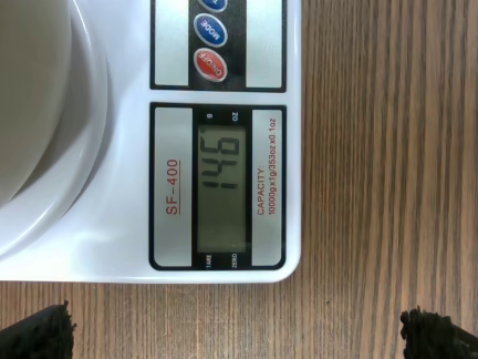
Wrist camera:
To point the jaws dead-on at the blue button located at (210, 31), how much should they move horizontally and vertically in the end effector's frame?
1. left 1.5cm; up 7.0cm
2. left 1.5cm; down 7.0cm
1.
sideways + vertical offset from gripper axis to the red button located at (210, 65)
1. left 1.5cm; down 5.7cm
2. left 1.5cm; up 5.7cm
2.
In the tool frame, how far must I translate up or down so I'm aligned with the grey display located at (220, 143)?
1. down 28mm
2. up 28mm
2.
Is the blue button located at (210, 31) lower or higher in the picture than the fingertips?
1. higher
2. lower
1.
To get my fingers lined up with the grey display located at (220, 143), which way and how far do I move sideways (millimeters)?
left 11mm
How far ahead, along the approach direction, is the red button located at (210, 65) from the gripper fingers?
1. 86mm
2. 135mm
1.
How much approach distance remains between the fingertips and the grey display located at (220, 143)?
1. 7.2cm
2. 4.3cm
1.
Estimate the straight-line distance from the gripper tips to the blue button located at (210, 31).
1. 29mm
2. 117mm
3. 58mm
2.
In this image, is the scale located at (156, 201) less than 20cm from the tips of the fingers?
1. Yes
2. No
1.
